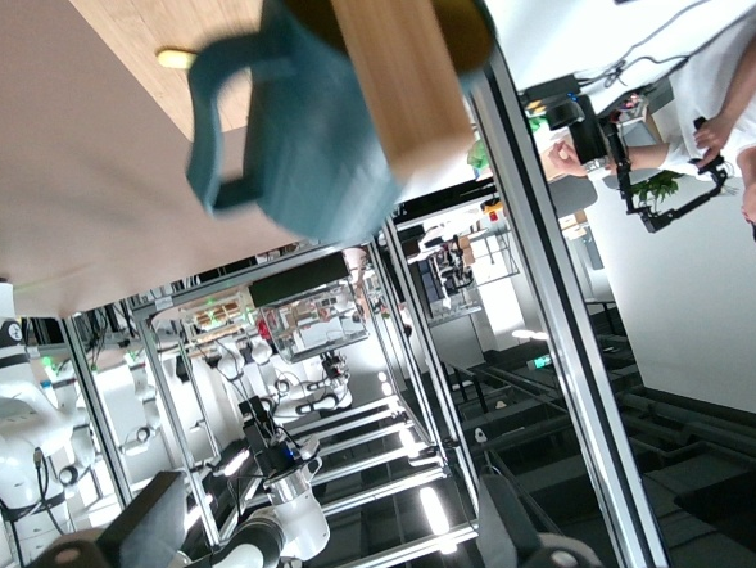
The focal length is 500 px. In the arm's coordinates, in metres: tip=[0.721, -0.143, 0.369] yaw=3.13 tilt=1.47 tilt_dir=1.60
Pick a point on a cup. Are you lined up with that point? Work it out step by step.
Cup: pixel (298, 143)
Spot straight below the gripper: (207, 144)
Gap right in the picture: about 0.029 m
Gap up in the picture: about -0.002 m
Picture right, in the arm's axes = (cos(yaw), sin(yaw)) = (cos(3.13), sin(3.13)) = (-1.000, 0.012)
Picture up, in the arm's axes = (-sin(yaw), cos(yaw)) = (-0.012, -1.000)
Move = gap right * picture right + gap up * picture up = 0.029 * (-1.000, 0.012) + (-0.002) * (-0.012, -1.000) = (-0.029, 0.002) m
Target = tip + move = (0.721, -0.143) + (-0.029, 0.002) = (0.692, -0.141) m
Distance to move = sqrt((-0.029)^2 + 0.002^2) = 0.029 m
Lined up (within 0.02 m)? 0.029 >= 0.02, so no
